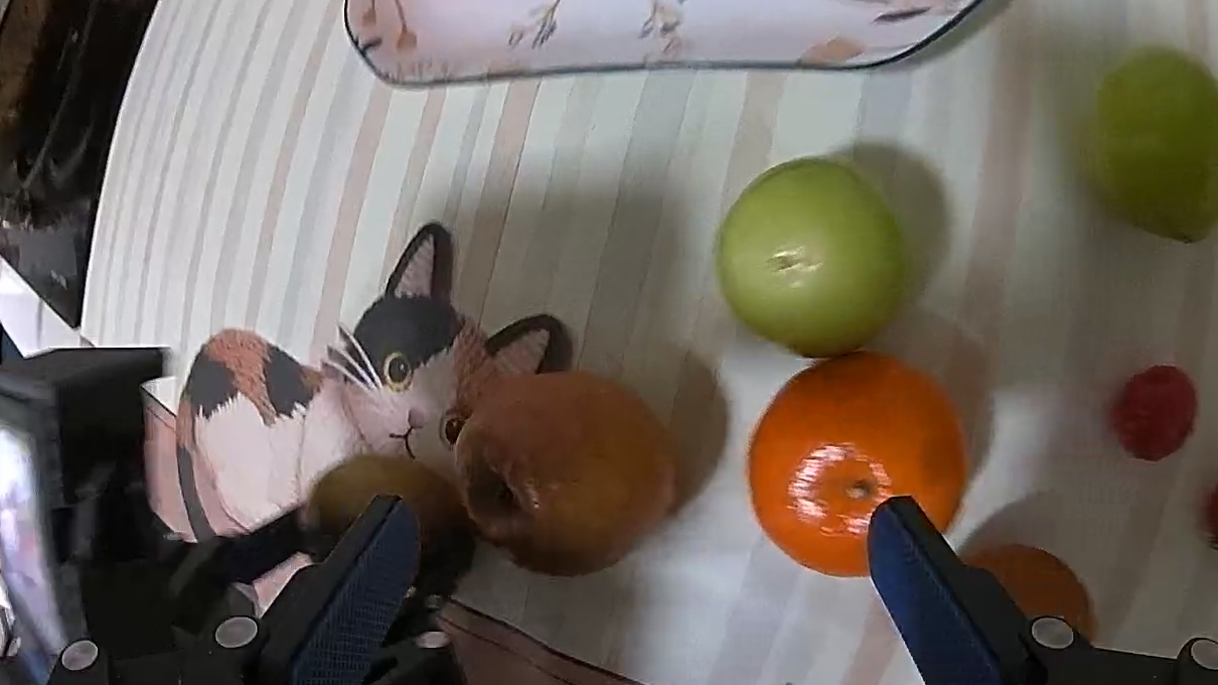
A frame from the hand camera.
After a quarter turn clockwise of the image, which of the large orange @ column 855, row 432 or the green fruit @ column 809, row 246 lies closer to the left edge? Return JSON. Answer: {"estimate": "the large orange"}
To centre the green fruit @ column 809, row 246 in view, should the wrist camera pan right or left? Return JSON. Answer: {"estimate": "right"}
